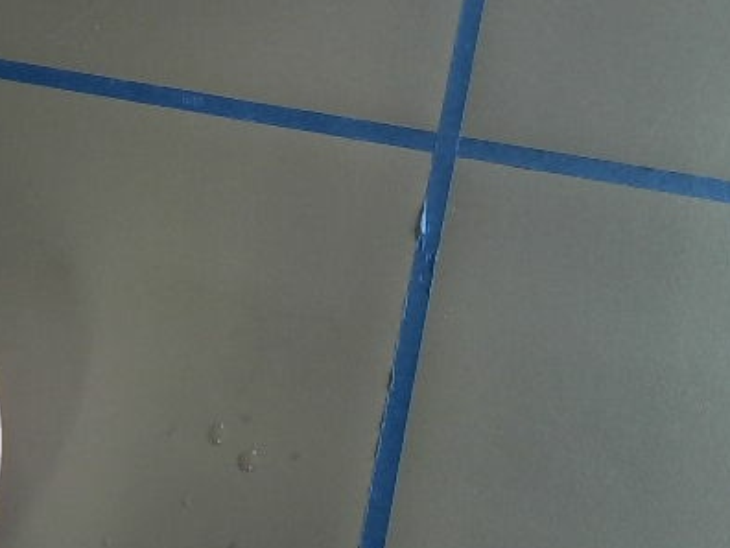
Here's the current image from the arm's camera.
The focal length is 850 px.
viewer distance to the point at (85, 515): 35.7 cm
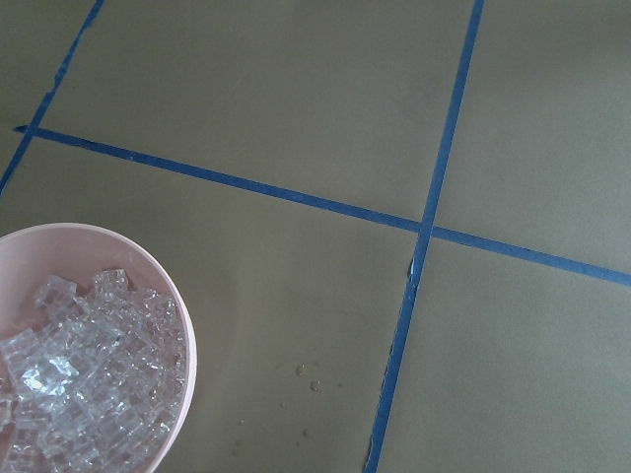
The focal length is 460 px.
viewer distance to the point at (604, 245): 39.8 cm
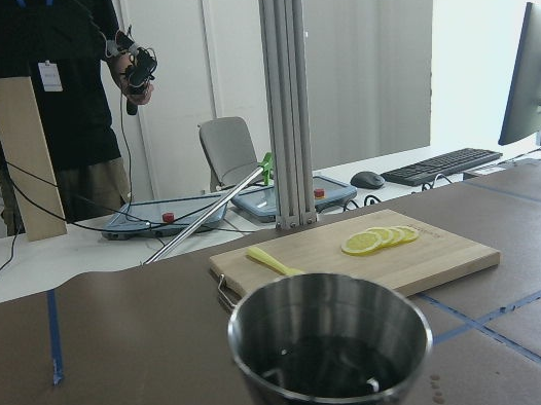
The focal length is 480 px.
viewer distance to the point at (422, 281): 56.8 cm
